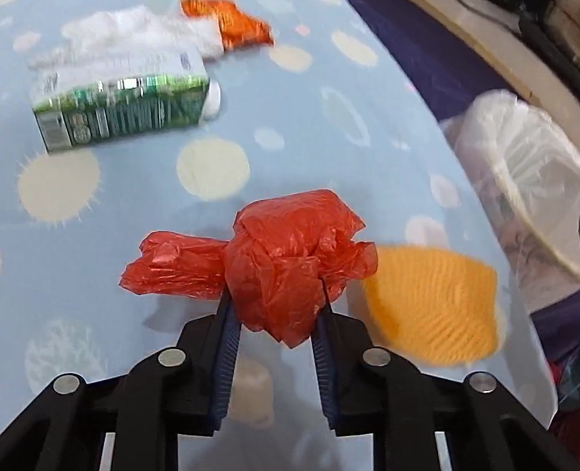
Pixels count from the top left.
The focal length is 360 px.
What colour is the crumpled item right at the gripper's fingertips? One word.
Red
Estimate how far from the lens the white tissue near column 134, row 26 is. Answer in a sentence.
In camera coordinates, the white tissue near column 134, row 26 has a depth of 27.3 centimetres.
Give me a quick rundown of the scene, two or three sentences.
A black gripper is at a crumpled piece of plastic over a dotted table surface. Other light items that look like packaging are scattered around, including a small box at the upper left. A whitish container with a clear plastic liner sits beside the table on the right.
Can you tell me whether the point at column 87, row 219 or the point at column 558, row 245 is closer to the camera? Answer in a sentence.
In the depth comparison of the point at column 87, row 219 and the point at column 558, row 245, the closer one is the point at column 87, row 219.
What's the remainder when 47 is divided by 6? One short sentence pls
The remainder is 5.
Which of the bin near column 526, row 170 and the orange sponge near column 434, row 308 is at the front, depth-wise? Answer in a sentence.
Comparing the bin near column 526, row 170 with the orange sponge near column 434, row 308, the nearer to the camera is the orange sponge.
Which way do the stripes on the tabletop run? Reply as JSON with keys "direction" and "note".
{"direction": null, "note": "The tabletop has no stripes; it has a pattern of pale round dots."}
